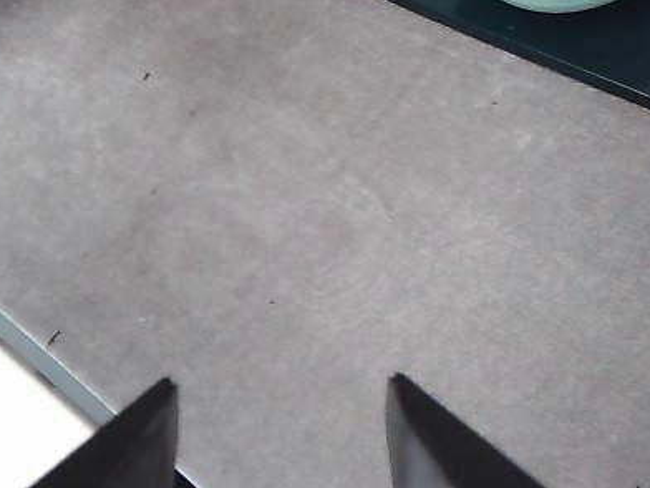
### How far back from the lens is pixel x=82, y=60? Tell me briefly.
The camera is separated from pixel x=82, y=60 by 44.4 centimetres.

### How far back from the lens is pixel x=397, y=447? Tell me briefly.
The camera is separated from pixel x=397, y=447 by 11.1 centimetres.

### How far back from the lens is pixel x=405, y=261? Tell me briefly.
The camera is separated from pixel x=405, y=261 by 34.5 centimetres.

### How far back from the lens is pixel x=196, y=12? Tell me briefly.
The camera is separated from pixel x=196, y=12 by 43.4 centimetres.

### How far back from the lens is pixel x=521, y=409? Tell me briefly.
The camera is separated from pixel x=521, y=409 by 31.0 centimetres.

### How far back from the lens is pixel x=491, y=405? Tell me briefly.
The camera is separated from pixel x=491, y=405 by 31.4 centimetres.

